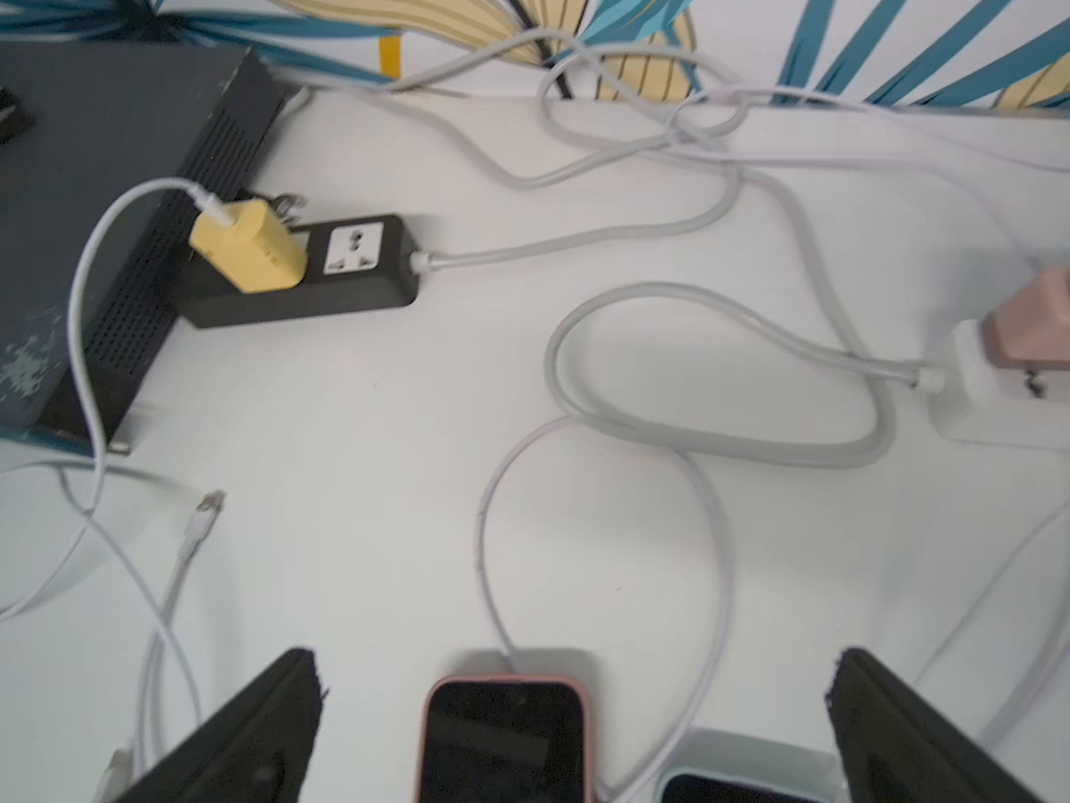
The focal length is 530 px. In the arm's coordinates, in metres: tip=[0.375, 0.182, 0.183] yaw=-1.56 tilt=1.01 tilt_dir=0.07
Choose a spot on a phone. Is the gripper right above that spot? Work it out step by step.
Phone: pixel (503, 765)
Where the gripper would land: (611, 699)
Offset right in the picture ≈ -0.045 m
Offset up in the picture ≈ -0.023 m
Picture right, in the arm's axes = (cos(yaw), sin(yaw)) = (cos(-1.56), sin(-1.56)) = (0.011, -1.000)
Picture up, in the arm's axes = (-sin(yaw), cos(yaw)) = (1.000, 0.011)
Move = offset right × picture right + offset up × picture up = -0.045 × (0.011, -1.000) + (-0.023) × (1.000, 0.011) = (-0.023, 0.045) m
New position = tip + move = (0.375, 0.182) + (-0.023, 0.045) = (0.352, 0.227) m
Distance to move = √((-0.023)² + 0.045²) = 0.051 m
Lined up (within 0.02 m)? 0.051 ≥ 0.02, so no
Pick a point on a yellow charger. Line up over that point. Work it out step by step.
Yellow charger: pixel (252, 249)
Where the gripper would land: (611, 699)
Offset right in the picture ≈ -0.192 m
Offset up in the picture ≈ 0.201 m
Picture right, in the arm's axes = (cos(yaw), sin(yaw)) = (cos(-1.56), sin(-1.56)) = (0.011, -1.000)
Picture up, in the arm's axes = (-sin(yaw), cos(yaw)) = (1.000, 0.011)
Move = offset right × picture right + offset up × picture up = -0.192 × (0.011, -1.000) + 0.201 × (1.000, 0.011) = (0.199, 0.194) m
New position = tip + move = (0.375, 0.182) + (0.199, 0.194) = (0.574, 0.376) m
Distance to move = √(0.199² + 0.194²) = 0.278 m
Lined up before the move (within 0.02 m)? 0.278 ≥ 0.02, so no
